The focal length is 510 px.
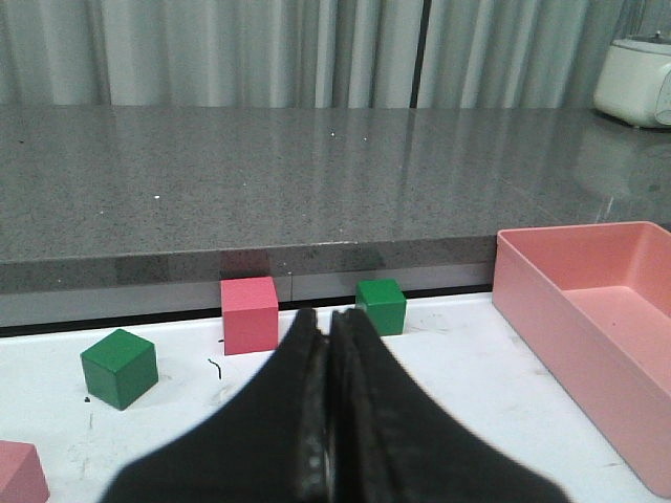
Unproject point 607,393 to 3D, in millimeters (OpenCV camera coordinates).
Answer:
(250, 152, 478)

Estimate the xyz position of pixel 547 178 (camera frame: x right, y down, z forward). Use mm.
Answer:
(352, -83, 862)

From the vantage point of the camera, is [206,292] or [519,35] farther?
[519,35]

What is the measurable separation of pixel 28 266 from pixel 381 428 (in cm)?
57.5

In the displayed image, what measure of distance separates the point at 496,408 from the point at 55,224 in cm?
53.2

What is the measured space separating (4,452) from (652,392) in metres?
0.50

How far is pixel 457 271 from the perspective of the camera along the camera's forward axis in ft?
2.23

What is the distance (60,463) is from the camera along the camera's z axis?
1.431 ft

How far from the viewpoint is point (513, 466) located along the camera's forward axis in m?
0.06

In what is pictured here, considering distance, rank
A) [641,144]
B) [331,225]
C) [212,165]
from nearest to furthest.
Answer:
[331,225]
[212,165]
[641,144]

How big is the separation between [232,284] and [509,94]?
97.3cm

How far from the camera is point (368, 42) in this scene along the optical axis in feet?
3.77

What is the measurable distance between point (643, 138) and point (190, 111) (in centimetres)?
96.9

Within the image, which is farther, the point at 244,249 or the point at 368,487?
the point at 244,249

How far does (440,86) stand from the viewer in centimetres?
125.0

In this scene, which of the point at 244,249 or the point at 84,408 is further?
the point at 244,249

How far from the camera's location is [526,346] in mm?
605

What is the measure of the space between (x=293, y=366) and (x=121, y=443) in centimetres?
44.2

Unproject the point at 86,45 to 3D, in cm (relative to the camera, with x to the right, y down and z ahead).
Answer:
(-50.6, -37.0, 105.1)

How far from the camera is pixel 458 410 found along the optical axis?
0.51m

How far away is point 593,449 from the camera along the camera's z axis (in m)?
0.48

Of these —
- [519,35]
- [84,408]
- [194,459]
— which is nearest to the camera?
[194,459]

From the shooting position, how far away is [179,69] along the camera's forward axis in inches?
43.65
